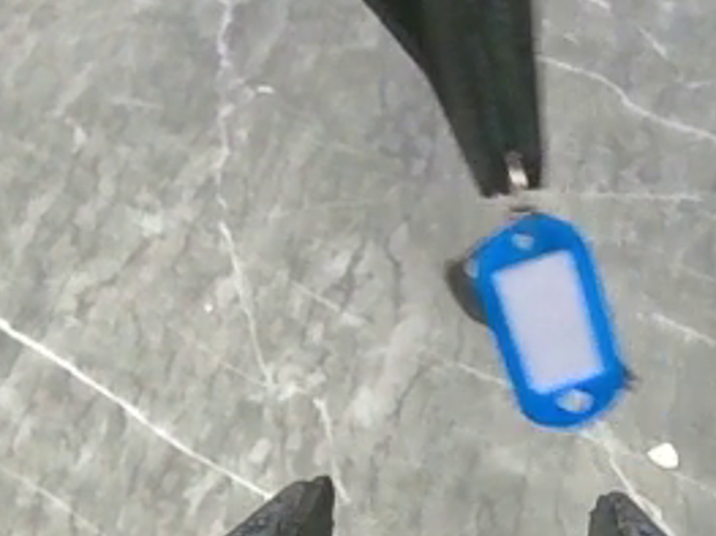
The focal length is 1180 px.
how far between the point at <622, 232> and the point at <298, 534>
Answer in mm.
324 mm
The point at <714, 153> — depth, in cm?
44.6 cm
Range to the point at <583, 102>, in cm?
48.6 cm
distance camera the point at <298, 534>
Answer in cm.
12.4 cm
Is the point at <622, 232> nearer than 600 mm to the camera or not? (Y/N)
Y
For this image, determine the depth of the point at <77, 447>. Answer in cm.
41.8 cm
